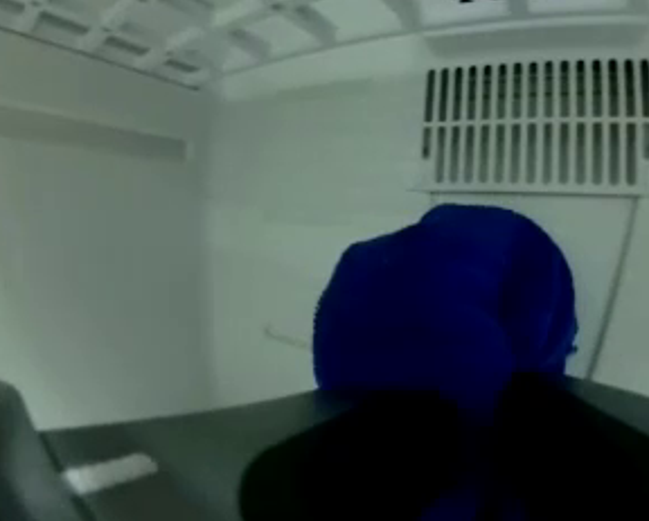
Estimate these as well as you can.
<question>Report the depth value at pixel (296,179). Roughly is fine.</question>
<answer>~7in</answer>
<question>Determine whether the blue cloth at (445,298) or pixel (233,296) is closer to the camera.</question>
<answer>the blue cloth at (445,298)</answer>
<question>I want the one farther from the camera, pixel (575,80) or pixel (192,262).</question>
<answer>pixel (192,262)</answer>
